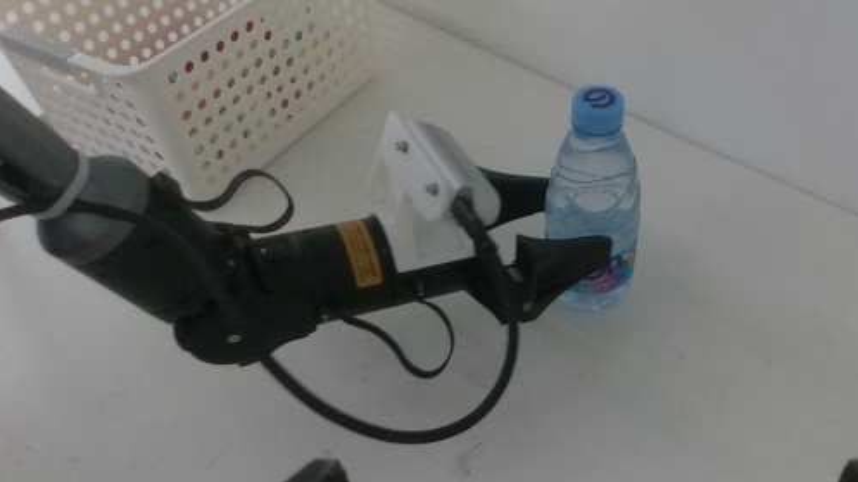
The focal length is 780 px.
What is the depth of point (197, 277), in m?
0.38
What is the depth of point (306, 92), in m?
0.67
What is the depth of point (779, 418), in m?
0.51
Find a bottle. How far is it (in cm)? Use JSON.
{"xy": [593, 197], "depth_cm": 48.2}
